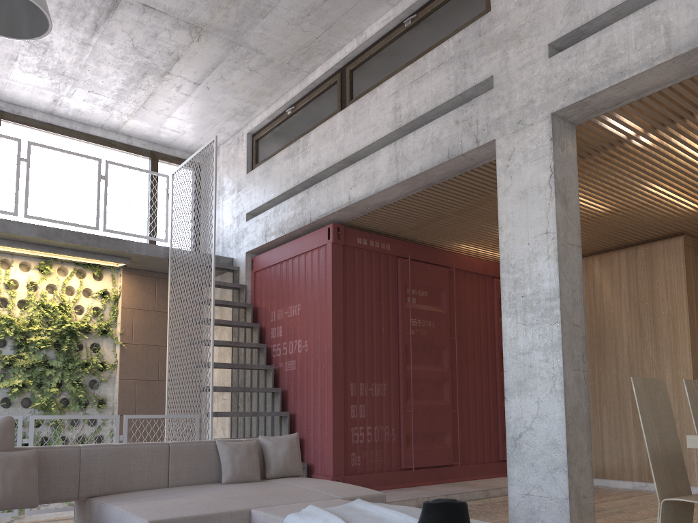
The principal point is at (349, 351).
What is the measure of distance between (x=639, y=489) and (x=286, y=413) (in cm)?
461

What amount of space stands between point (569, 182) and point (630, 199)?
7.35 feet

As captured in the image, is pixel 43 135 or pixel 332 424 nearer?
pixel 332 424

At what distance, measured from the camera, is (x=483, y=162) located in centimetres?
541

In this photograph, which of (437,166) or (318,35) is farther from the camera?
(318,35)

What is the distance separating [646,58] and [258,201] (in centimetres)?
526

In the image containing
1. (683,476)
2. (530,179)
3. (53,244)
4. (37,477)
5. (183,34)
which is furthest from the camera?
(53,244)

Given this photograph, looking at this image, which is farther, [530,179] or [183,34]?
[183,34]

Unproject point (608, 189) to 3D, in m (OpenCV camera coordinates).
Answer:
(2.65, -1.65, 6.10)

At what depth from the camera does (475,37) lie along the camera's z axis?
17.0ft

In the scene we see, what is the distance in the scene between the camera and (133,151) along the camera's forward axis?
29.1 ft

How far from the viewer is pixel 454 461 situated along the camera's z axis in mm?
7864

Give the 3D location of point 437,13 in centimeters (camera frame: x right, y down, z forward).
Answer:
(85, -324, 572)

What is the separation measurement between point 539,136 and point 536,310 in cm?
135

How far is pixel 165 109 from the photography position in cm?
811

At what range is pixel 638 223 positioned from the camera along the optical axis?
23.6 ft

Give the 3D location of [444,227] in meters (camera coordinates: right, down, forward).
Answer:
(1.17, -1.51, 7.30)

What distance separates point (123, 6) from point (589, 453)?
610 cm

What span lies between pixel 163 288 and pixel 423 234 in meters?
3.90

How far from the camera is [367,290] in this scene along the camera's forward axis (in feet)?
23.6

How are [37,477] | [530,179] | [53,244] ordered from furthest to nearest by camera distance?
[53,244]
[530,179]
[37,477]

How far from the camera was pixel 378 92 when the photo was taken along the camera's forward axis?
20.4 feet

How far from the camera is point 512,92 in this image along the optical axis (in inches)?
190
